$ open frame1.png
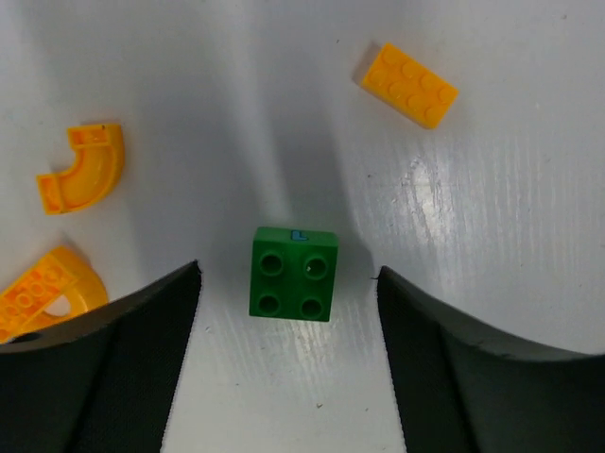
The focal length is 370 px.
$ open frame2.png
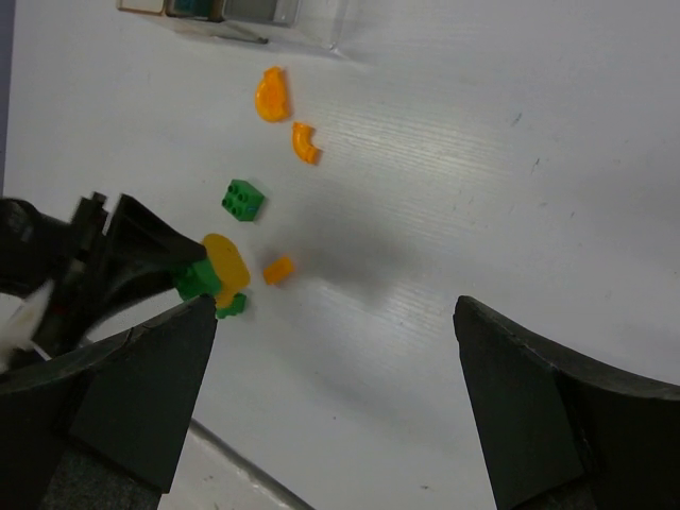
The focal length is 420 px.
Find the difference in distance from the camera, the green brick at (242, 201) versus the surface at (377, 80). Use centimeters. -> Roughly 5.6 centimetres.
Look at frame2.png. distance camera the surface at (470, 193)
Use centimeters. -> Roughly 32.2 centimetres from the viewpoint.
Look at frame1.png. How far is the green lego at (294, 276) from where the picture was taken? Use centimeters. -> Estimated at 13.8 centimetres.
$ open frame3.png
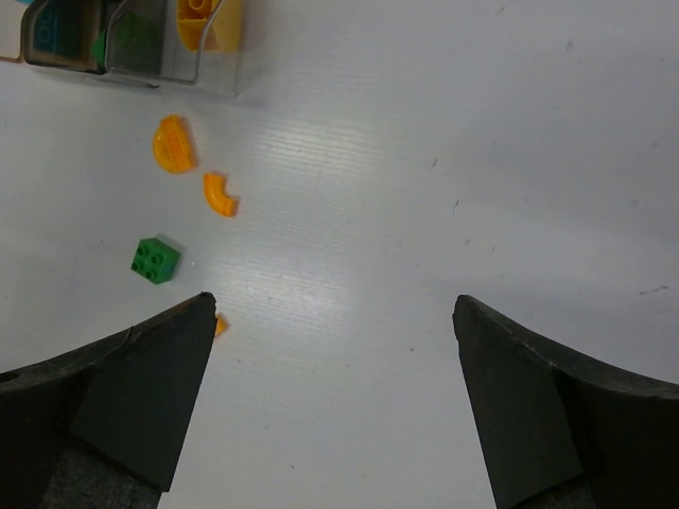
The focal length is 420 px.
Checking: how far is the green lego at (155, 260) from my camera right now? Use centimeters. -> 37.8 centimetres from the camera.
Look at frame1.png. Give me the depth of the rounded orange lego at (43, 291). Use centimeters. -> 15.2 centimetres.
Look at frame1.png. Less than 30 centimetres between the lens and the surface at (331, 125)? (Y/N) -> Y
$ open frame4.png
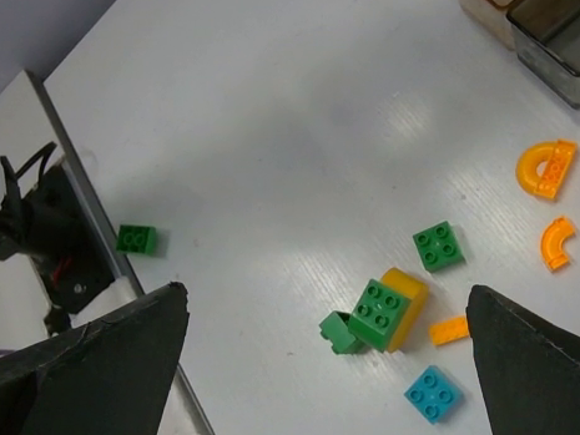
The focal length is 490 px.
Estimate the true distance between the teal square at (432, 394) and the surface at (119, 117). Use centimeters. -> Best guess: 50.6 centimetres.
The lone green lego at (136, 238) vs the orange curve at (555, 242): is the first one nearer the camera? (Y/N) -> N
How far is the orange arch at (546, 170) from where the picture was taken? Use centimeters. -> Roughly 36.9 centimetres from the viewpoint.
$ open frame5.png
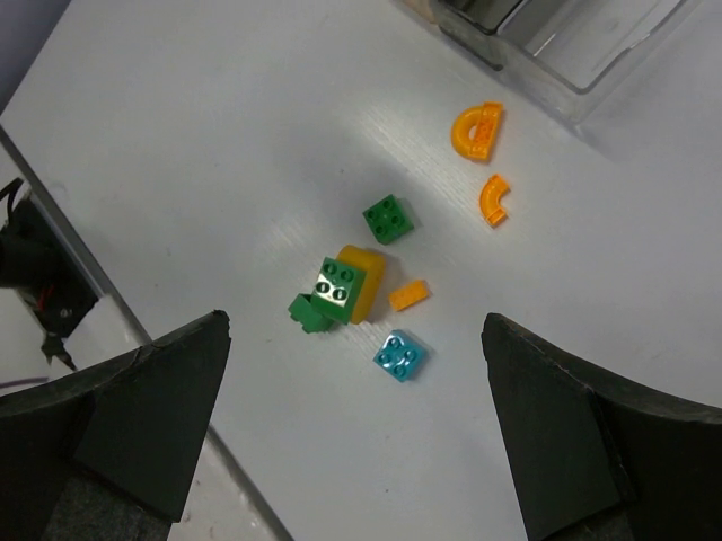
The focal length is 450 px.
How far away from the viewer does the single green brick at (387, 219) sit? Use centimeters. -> I'd say 38.1 centimetres.
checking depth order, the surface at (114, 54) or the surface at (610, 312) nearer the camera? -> Should be the surface at (610, 312).
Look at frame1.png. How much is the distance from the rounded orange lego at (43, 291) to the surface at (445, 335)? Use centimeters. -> 15.6 centimetres or so.
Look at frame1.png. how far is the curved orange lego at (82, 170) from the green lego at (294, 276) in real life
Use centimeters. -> About 9.1 centimetres, straight-line.
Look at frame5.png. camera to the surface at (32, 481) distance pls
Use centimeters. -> 6.5 centimetres.
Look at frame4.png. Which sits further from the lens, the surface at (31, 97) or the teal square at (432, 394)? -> The more distant is the surface at (31, 97).
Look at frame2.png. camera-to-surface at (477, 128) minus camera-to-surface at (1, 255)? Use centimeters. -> The surface at (477, 128) is farther by 7.4 centimetres.
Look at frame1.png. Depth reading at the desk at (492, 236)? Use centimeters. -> 15.4 centimetres from the camera.
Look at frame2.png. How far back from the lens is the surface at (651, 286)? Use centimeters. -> That's 26.7 centimetres.
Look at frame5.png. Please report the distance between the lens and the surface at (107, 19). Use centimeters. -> Close to 57.1 centimetres.
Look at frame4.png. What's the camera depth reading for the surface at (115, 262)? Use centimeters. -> Roughly 58.3 centimetres from the viewpoint.
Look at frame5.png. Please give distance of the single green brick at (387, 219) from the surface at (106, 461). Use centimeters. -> Estimated: 31.6 centimetres.
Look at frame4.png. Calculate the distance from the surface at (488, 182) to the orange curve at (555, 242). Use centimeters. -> I get 7.5 centimetres.
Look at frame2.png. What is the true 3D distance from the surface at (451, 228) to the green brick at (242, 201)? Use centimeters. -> Roughly 20.5 centimetres.
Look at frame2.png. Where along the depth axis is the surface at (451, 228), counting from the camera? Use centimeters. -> I'd say 33.1 centimetres.
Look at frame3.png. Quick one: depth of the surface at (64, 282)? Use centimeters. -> About 43.5 centimetres from the camera.
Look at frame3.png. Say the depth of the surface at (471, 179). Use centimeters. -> Close to 31.6 centimetres.
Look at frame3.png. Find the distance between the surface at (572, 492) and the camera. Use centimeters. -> 7.4 centimetres from the camera.
